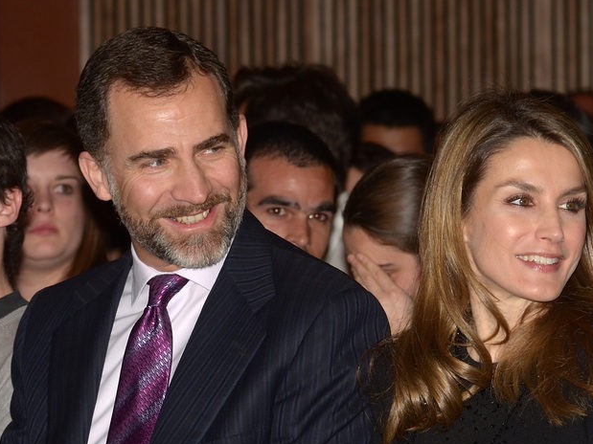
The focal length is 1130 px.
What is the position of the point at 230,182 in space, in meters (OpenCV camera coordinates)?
(-0.13, -0.08, 2.26)

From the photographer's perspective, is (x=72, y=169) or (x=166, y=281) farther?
(x=72, y=169)

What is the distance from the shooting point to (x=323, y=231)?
11.2 feet

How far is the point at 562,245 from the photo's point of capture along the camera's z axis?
217cm

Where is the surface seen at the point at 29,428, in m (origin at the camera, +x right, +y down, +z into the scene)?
(-0.55, 0.43, 2.33)

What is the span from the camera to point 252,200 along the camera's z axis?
342 cm

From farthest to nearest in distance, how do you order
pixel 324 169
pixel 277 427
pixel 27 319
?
pixel 324 169
pixel 27 319
pixel 277 427

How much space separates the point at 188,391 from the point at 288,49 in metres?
5.14

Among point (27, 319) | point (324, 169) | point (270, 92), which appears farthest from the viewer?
point (270, 92)

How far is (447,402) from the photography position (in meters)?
2.17

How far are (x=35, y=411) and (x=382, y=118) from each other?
116 inches

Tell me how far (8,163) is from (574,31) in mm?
4783

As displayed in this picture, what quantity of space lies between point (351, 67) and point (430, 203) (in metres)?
4.73

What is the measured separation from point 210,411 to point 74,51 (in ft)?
17.1

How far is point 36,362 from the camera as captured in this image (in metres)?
2.41

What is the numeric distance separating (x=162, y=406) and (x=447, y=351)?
575 mm

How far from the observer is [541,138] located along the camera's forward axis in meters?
2.24

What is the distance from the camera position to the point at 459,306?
2299mm

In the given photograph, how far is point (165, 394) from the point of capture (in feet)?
7.03

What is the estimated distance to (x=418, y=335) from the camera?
2.30m

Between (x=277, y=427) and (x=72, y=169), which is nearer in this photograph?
(x=277, y=427)

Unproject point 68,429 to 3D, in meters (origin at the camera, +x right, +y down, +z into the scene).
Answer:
(-0.45, 0.41, 2.24)

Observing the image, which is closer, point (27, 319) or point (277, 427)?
point (277, 427)
